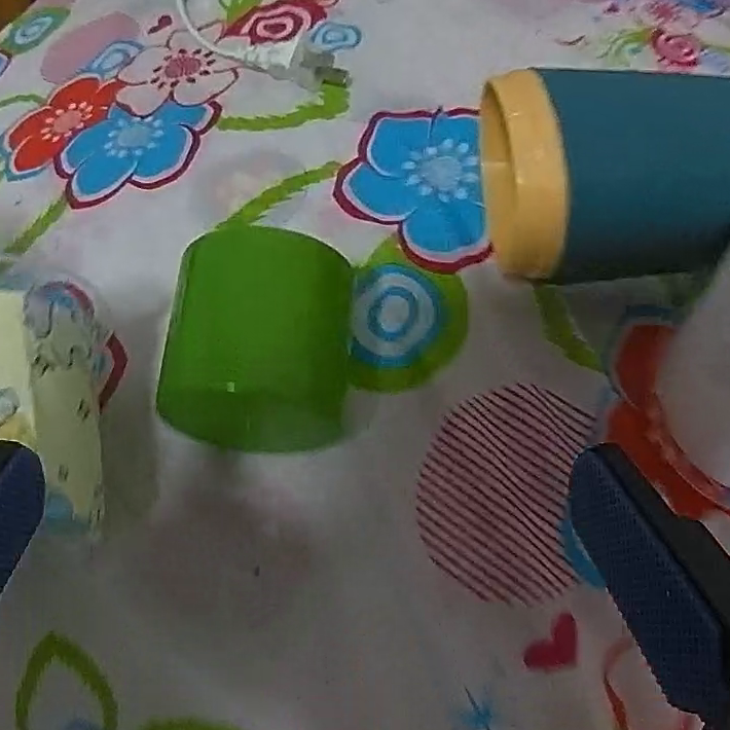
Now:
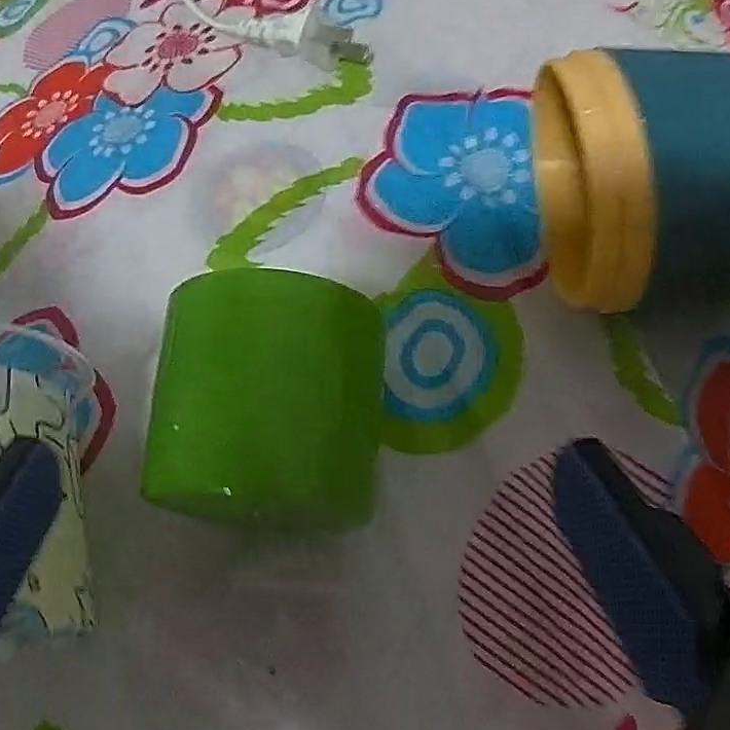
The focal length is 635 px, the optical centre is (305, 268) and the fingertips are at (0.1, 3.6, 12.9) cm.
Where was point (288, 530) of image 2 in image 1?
[271, 450]
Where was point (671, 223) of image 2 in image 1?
[586, 208]
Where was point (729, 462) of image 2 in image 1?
[646, 403]
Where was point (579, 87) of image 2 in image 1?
[509, 97]
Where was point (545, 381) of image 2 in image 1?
[486, 336]
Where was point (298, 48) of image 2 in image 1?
[288, 72]
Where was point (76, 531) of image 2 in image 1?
[95, 448]
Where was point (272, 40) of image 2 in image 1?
[266, 65]
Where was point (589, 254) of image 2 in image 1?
[515, 231]
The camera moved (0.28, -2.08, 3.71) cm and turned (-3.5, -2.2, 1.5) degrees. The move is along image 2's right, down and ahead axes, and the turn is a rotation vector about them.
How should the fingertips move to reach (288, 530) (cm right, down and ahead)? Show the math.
In image 1: (271, 450)
Lens distortion: too large to triangulate
Depth by eye ≈ 13.8 cm
Right of the camera ≈ -0.4 cm
Down from the camera ≈ 6.0 cm
Offset = (right, down, depth) - fingertips = (-0.4, 6.0, 13.8) - (0.1, 3.6, 12.9) = (-0.5, 2.4, 0.9) cm
Between the fingers? no
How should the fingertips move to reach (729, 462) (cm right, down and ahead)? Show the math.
In image 1: (646, 403)
Lens distortion: too large to triangulate
Depth by eye ≈ 12.5 cm
Right of the camera ≈ 10.4 cm
Down from the camera ≈ 4.7 cm
Offset = (right, down, depth) - fingertips = (10.4, 4.7, 12.5) - (0.1, 3.6, 12.9) = (10.3, 1.1, -0.4) cm
Between the fingers? no
